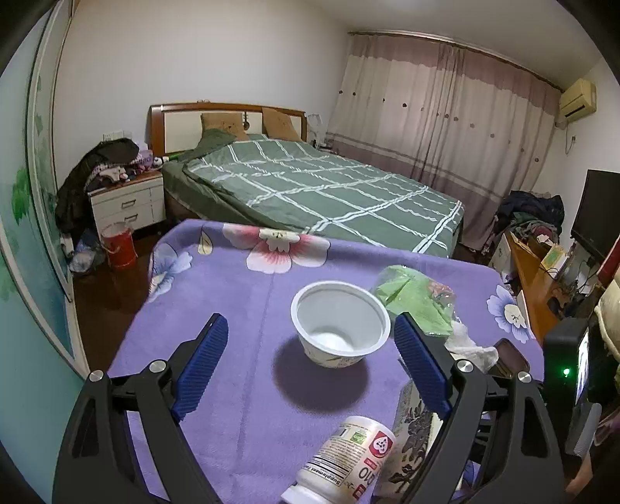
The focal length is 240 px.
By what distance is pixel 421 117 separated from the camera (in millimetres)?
2345

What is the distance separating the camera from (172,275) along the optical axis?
28.4cm

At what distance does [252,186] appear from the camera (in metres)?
1.154

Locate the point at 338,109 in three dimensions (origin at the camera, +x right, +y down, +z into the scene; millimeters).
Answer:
(444, -2087, 2930)

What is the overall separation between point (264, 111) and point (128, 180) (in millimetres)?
1569

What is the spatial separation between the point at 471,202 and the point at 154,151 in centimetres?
325.0

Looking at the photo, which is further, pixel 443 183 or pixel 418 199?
pixel 443 183

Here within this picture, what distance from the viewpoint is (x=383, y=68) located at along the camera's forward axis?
7.645 feet

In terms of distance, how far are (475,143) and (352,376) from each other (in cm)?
300.4

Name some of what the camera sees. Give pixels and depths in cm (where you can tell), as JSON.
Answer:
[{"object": "white pill bottle", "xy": [345, 454], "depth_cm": 11.1}, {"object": "pale green carton", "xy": [411, 427], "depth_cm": 13.2}, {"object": "purple flowered table cover", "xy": [233, 318], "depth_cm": 24.9}, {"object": "empty white cup", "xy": [341, 322], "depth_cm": 25.7}, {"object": "green bed", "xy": [329, 190], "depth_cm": 130.6}, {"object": "wooden desk", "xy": [535, 279]}]

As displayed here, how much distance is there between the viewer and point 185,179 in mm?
1307

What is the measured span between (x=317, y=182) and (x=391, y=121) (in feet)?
6.582

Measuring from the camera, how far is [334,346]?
24.0cm

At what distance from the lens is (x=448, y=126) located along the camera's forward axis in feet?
7.125

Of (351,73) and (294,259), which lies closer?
(294,259)

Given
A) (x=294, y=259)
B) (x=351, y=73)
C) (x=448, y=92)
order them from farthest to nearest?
(x=351, y=73) > (x=448, y=92) > (x=294, y=259)

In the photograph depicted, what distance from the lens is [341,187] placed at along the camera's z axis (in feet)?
4.669

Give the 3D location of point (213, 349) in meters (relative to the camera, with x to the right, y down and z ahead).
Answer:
(-0.041, 0.041, 0.092)
